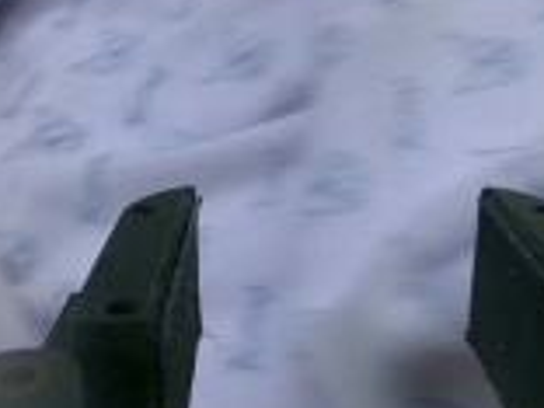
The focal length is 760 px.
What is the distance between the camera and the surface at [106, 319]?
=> Seen from the camera, the surface at [106, 319] lies at a depth of 7.2 cm.
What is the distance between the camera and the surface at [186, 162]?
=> Seen from the camera, the surface at [186, 162] lies at a depth of 25.2 cm.
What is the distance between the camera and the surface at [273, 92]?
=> Seen from the camera, the surface at [273, 92] lies at a depth of 26.7 cm.
